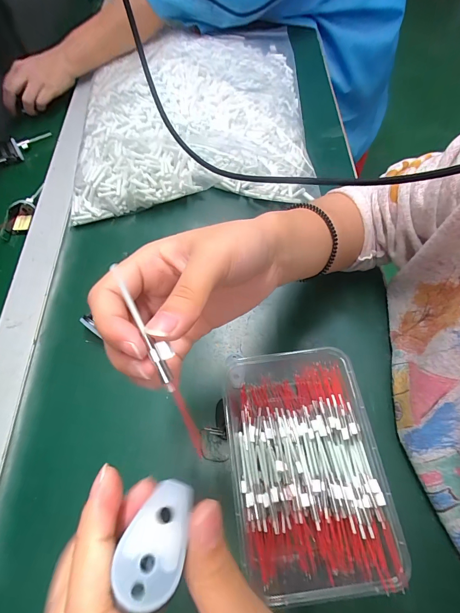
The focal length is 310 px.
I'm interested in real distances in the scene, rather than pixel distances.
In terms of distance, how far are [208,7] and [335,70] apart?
31.5 cm

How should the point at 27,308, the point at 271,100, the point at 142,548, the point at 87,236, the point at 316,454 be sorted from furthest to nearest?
the point at 271,100, the point at 87,236, the point at 27,308, the point at 316,454, the point at 142,548

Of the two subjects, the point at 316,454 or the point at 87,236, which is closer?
the point at 316,454

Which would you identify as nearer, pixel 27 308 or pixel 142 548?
pixel 142 548

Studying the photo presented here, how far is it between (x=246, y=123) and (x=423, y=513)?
485 millimetres

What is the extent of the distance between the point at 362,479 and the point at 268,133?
420mm

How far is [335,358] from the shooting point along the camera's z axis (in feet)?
0.888

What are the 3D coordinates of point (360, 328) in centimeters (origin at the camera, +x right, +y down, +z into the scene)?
(14.1, 2.4, 34.0)

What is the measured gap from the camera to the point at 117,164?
40.7 cm

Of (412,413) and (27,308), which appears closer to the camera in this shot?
(412,413)

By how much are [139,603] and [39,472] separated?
269 millimetres

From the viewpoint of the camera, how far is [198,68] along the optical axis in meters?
0.482

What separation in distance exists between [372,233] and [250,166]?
20.2 cm

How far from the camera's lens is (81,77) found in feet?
1.804

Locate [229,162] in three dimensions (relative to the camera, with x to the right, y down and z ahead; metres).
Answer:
(-0.001, -0.195, 0.424)

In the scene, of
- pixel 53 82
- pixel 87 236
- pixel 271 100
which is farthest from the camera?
pixel 53 82

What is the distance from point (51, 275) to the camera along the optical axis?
1.260 ft

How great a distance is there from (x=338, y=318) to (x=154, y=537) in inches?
11.27

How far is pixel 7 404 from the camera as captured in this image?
31.7cm

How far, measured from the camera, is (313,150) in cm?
46.5

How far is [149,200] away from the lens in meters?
0.408

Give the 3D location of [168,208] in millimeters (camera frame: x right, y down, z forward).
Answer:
(-84, -133, 426)

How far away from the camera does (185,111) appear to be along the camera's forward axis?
451mm
